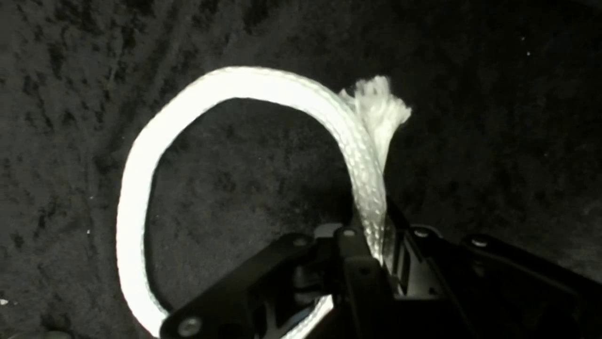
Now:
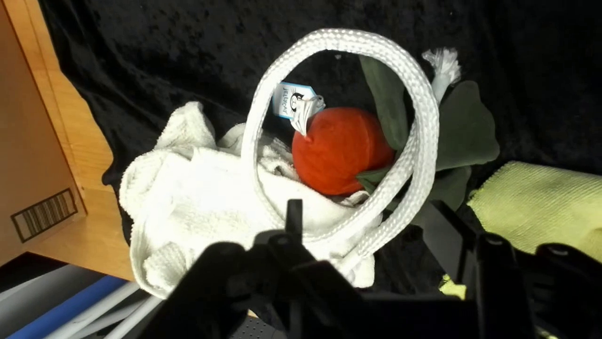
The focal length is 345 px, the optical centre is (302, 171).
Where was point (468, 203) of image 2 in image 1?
out of view
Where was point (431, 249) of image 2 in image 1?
on the gripper
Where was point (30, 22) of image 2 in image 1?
out of view
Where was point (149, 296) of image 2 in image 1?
out of view
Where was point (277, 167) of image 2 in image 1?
out of view
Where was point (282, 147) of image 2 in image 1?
out of view
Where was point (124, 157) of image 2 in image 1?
out of view
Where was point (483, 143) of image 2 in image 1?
out of view
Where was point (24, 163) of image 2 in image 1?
out of view
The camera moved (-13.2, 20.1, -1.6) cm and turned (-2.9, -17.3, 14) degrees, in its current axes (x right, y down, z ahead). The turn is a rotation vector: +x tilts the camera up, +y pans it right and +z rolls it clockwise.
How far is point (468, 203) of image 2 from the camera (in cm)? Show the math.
In image 1: out of view, so can't triangulate
Estimated depth ≈ 30.0 cm
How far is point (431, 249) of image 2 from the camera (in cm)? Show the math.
In image 1: it moves with the camera, so can't triangulate
Estimated depth ≈ 15.8 cm
